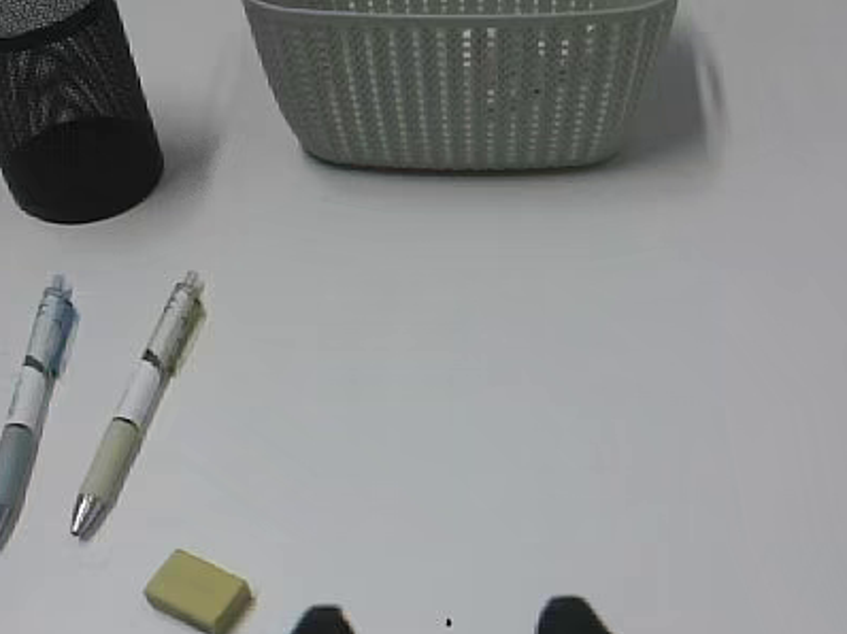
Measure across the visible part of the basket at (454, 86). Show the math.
Actual span ≈ 17.8 cm
Opposite edges: (271, 86), (643, 86)
Span in pixels = 643 - 271 = 372 px
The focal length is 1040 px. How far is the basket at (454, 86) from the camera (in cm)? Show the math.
Distance = focal length · actual span / span in pixels = 1040 · 17.8 / 372 = 49.8 cm
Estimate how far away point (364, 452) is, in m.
0.424
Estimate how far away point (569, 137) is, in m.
0.507
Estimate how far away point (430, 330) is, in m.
0.465
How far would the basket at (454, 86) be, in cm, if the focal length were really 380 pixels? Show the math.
Distance = focal length · actual span / span in pixels = 380 · 17.8 / 372 = 18.2 cm
